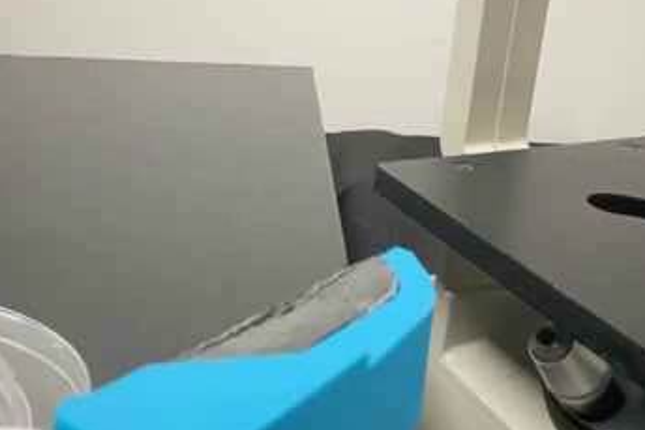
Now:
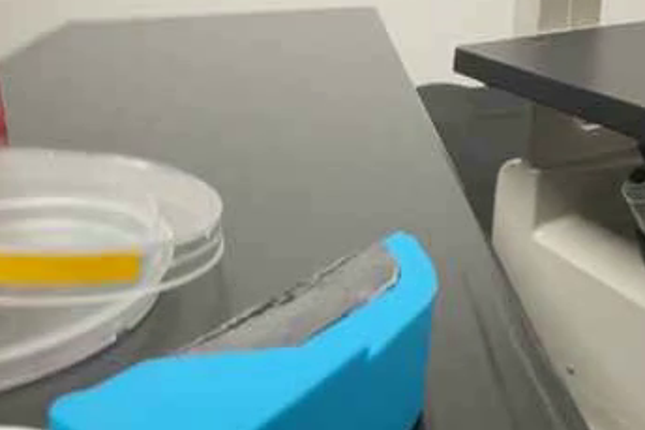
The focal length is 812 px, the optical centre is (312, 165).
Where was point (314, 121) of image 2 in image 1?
[225, 232]
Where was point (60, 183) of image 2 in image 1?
out of view
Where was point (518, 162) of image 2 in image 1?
[434, 281]
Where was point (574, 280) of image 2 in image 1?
[478, 415]
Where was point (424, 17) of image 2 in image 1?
[370, 61]
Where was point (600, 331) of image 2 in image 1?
out of view
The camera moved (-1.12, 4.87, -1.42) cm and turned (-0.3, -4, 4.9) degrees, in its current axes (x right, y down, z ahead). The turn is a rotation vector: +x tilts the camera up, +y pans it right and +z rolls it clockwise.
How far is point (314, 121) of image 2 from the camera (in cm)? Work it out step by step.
Match in image 1: (225, 232)
Lens distortion: small
With the camera's turn undone = (225, 232) rotated by (0.3, 4, -4.9) degrees = (288, 232)
Disparity in y = 232 - 121 = 111 px
Pixels from centre = 232 - 165 = 67 px
Depth = (focal length * move down - pixels from centre * move ahead) / disparity = (812 * 4.87 - 67 * (-1.42)) / 111 = (3954.44 - (-95.14)) / 111 = 4049.58 / 111 = 36.5 cm
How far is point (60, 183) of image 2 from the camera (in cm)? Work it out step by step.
Match in image 1: out of view, so can't triangulate
Depth ~ 25.3 cm
